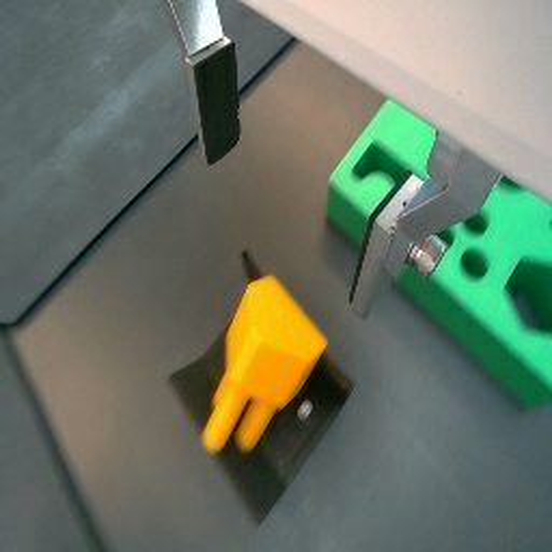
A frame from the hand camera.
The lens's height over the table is 325 mm.
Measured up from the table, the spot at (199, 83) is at 225 mm.
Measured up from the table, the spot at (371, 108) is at 0 mm.
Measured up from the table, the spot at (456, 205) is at 240 mm.
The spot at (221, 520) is 0 mm above the table.
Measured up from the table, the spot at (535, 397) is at 24 mm.
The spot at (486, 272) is 46 mm above the table.
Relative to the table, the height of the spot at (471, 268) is 29 mm.
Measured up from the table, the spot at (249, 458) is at 20 mm.
